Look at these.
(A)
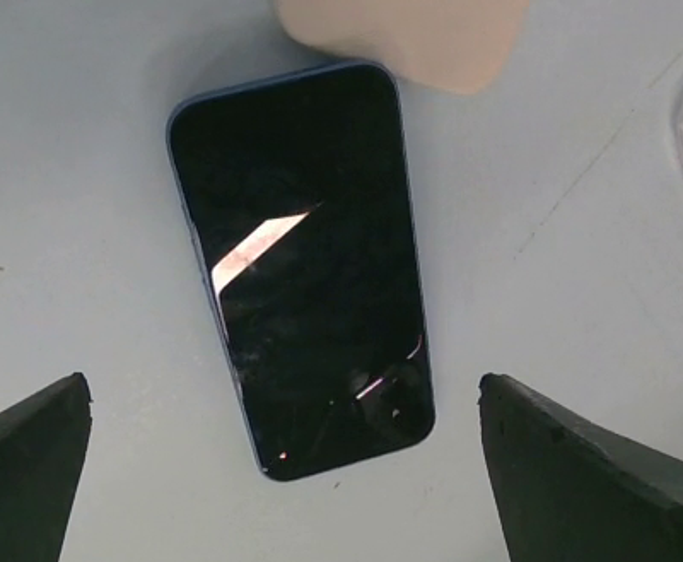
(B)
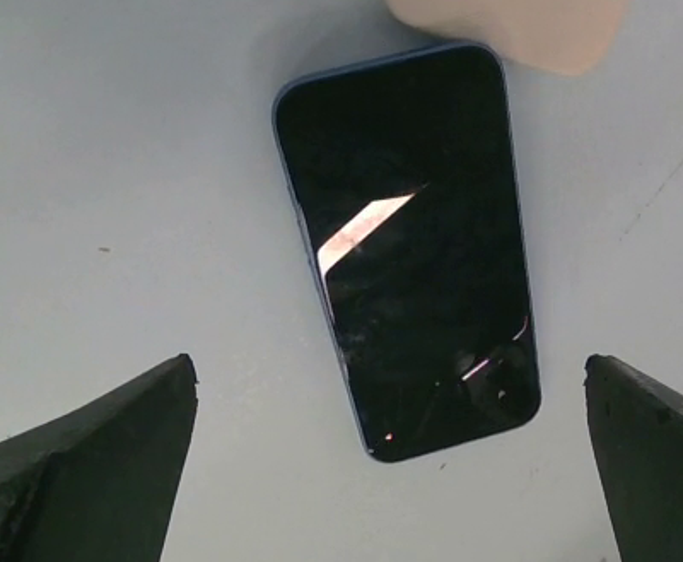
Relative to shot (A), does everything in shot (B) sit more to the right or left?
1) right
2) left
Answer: 1)
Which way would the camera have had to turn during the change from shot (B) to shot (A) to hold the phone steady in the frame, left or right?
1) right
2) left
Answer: 2)
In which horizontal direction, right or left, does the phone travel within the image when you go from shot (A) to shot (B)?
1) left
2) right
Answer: 2)
